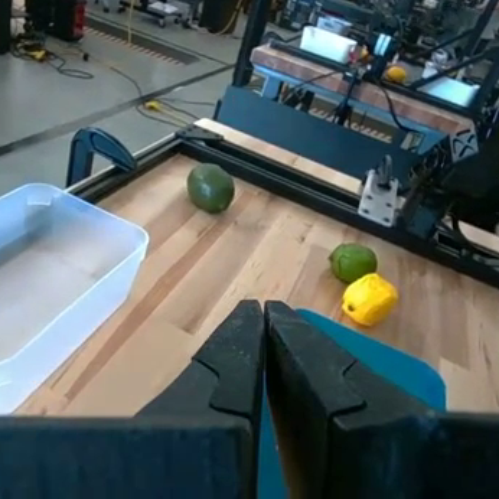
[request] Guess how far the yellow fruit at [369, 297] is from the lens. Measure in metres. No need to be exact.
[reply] 0.46 metres
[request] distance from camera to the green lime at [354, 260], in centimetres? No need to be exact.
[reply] 53 centimetres
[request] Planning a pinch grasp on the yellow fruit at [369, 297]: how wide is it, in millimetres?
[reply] 55 millimetres
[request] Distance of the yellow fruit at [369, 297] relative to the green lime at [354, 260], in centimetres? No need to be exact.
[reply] 7 centimetres
